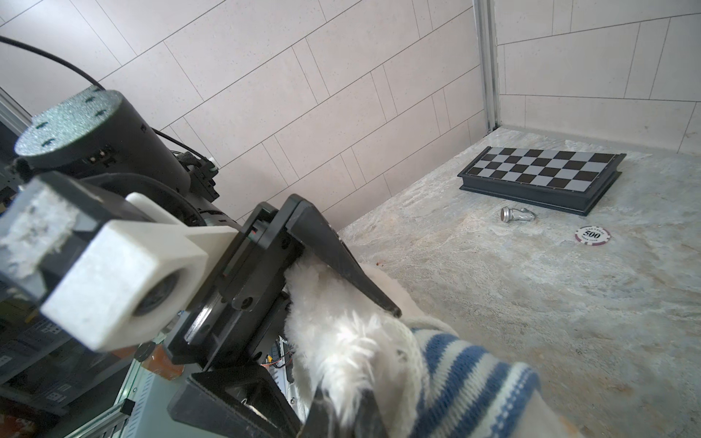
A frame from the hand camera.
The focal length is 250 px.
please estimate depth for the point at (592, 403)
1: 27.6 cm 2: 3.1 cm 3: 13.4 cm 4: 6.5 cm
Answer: 1
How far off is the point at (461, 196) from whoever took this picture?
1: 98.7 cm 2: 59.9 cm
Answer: 2
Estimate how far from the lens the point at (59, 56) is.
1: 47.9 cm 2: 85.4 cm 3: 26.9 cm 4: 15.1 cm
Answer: 1
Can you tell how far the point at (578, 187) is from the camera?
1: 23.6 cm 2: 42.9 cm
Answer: 2
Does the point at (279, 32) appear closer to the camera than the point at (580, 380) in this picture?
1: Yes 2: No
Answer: 2
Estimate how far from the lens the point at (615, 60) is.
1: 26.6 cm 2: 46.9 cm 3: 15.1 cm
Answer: 2
